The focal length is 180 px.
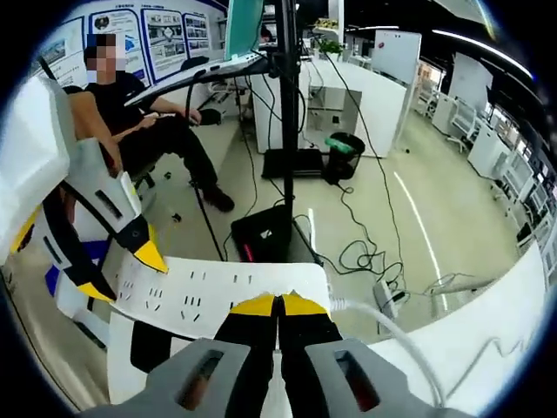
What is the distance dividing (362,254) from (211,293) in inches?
39.05

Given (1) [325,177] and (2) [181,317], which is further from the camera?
(1) [325,177]

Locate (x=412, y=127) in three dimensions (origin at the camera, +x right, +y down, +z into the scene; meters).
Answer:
(2.181, -1.361, 2.135)

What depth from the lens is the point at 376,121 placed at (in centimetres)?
122.9

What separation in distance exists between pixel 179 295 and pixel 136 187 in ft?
5.867

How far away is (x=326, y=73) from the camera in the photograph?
101.0cm

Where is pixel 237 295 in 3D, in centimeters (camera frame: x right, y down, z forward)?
(-3.3, 6.8, 13.4)

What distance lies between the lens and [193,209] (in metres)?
1.195

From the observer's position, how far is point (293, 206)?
3.916 feet

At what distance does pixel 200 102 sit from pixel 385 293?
3644 millimetres

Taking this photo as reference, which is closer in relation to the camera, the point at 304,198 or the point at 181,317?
the point at 181,317

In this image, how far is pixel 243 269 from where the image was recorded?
0.497 feet

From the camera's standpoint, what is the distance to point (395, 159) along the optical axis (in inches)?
60.00

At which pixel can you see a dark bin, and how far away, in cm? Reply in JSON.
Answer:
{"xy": [348, 148], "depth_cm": 109.7}

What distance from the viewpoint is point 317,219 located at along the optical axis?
3.677ft

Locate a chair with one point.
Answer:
(139, 165)

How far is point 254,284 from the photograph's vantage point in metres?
0.142

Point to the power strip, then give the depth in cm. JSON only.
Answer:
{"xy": [208, 296], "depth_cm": 13.3}

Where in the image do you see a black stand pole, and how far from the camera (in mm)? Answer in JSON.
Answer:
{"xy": [290, 105], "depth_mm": 434}

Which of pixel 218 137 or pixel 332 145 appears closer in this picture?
pixel 332 145

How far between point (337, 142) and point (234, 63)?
1.045 metres
